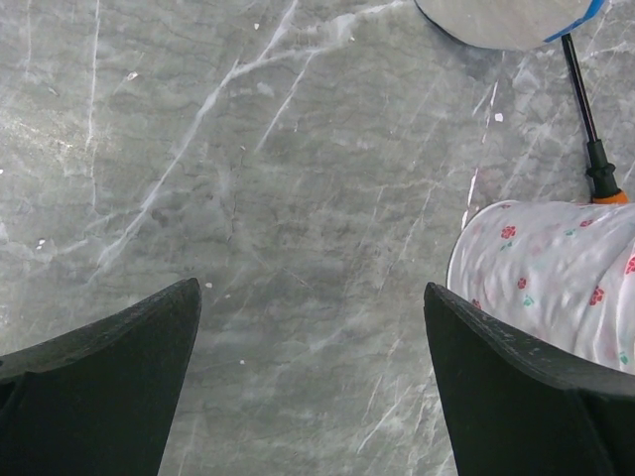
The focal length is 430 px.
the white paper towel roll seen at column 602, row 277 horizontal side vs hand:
right
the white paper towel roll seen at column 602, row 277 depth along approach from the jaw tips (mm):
26
